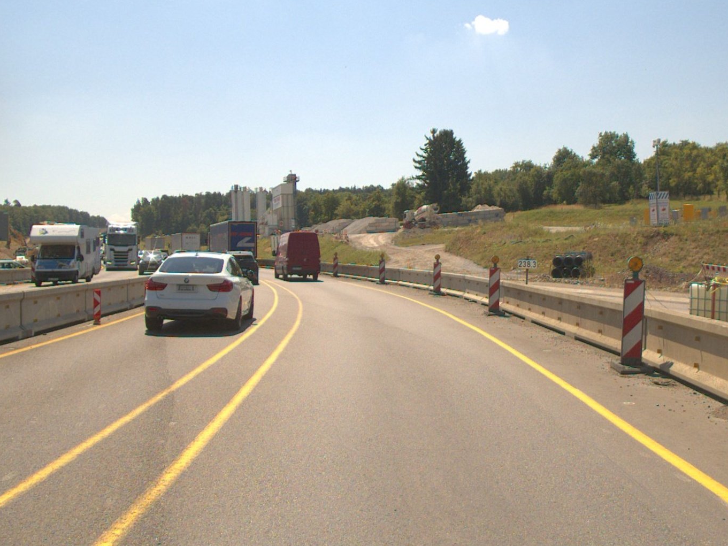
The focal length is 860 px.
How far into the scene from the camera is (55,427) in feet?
25.3

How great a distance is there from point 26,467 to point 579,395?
18.2 feet

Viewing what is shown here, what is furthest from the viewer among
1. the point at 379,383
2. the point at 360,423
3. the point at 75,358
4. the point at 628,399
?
the point at 75,358

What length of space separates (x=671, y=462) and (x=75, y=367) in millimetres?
7920

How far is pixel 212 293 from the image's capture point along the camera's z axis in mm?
15875

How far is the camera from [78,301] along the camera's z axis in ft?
62.9

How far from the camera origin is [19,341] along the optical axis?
14810mm

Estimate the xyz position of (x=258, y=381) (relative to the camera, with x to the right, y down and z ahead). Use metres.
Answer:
(-1.24, 1.22, 10.29)

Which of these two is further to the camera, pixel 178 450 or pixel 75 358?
pixel 75 358

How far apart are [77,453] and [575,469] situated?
12.1 ft

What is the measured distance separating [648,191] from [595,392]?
199 ft

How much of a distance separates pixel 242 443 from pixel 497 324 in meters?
12.4

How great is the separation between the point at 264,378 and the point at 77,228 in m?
37.0

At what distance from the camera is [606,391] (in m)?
9.59

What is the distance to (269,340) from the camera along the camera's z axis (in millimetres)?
15038

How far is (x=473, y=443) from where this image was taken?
6913 mm

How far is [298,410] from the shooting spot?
840 cm

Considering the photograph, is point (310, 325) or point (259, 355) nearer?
point (259, 355)

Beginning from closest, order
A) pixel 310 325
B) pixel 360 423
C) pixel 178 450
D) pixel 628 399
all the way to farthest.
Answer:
1. pixel 178 450
2. pixel 360 423
3. pixel 628 399
4. pixel 310 325

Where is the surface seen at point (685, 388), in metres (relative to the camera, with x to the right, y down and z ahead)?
(3.73, 1.28, 9.86)

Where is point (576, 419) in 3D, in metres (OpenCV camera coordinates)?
(1.99, 1.31, 8.03)

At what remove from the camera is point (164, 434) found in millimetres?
7270

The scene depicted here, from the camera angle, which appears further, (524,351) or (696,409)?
(524,351)
